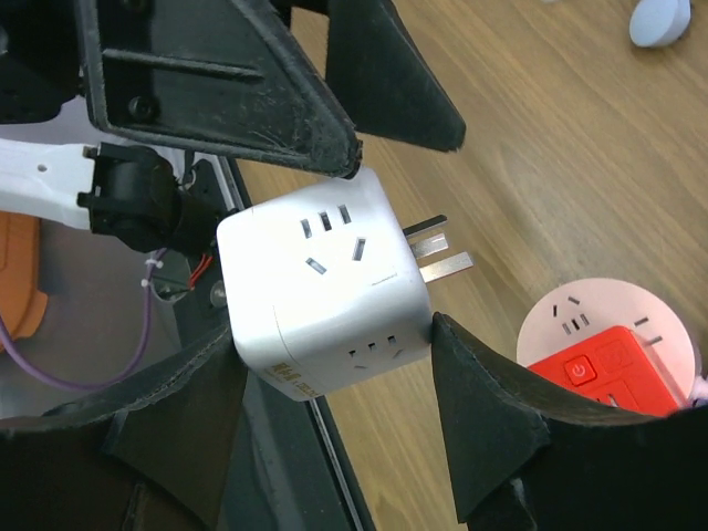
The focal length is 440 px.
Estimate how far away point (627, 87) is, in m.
0.33
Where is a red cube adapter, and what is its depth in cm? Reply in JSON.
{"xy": [602, 371], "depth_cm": 21.3}
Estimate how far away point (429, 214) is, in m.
0.39
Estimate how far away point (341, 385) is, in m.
0.15
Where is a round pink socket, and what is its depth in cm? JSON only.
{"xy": [597, 314], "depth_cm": 27.3}
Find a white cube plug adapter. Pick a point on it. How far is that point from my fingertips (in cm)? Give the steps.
Where the fingertips would meet: pixel (340, 325), depth ≈ 14.9 cm
White cube plug adapter: pixel (326, 299), depth ≈ 12.4 cm
Ahead = object depth − fingertip depth = 12.4 − 14.9 = -2.5 cm
Right of the fingertips ≈ -0.3 cm
Down from the fingertips ≈ -1.1 cm
Straight-line distance = √(ahead² + right² + down²) = √((-2.5)² + (-0.3)² + (-1.1)²) = 2.7 cm
